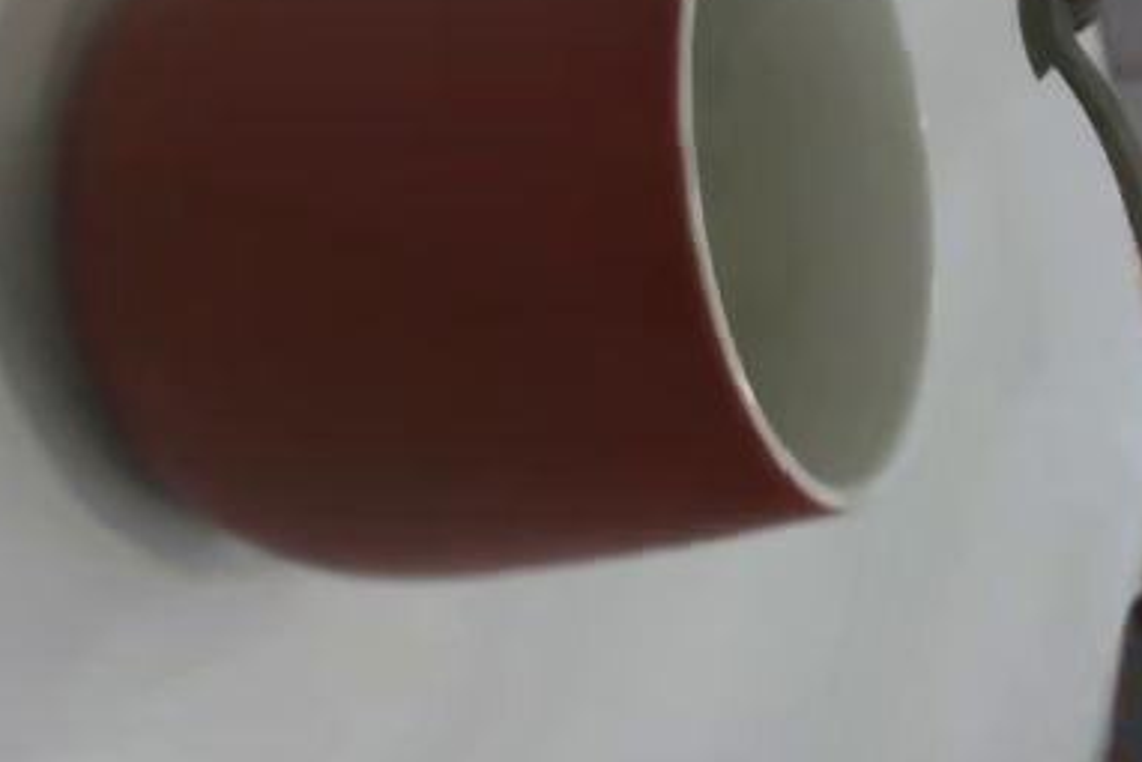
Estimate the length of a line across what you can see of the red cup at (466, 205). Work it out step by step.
True span: about 11.5 cm
Edges: (65, 256), (922, 149)
Apparent span = sqrt((922 - 65)^2 + (256 - 149)^2) = 864 px
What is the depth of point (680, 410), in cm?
19.0
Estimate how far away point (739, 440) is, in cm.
19.2
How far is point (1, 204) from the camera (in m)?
0.220
